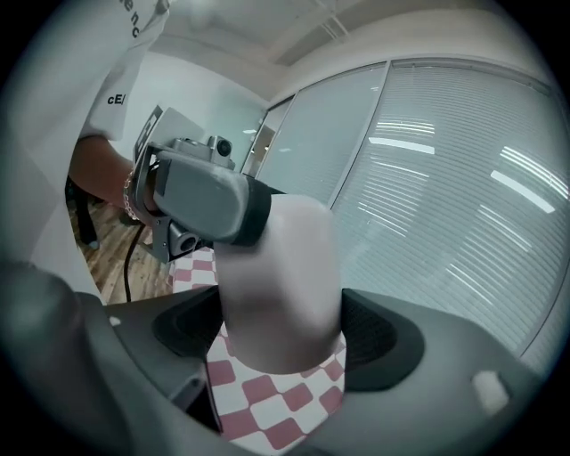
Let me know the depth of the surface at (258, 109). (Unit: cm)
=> 210.6 centimetres
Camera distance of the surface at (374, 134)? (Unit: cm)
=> 58.2 centimetres
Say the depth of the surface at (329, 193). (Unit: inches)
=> 30.2 inches
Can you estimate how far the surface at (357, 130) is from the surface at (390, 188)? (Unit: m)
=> 0.441 metres
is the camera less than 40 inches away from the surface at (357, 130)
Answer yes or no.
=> yes
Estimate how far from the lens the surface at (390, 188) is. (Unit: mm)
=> 509 millimetres
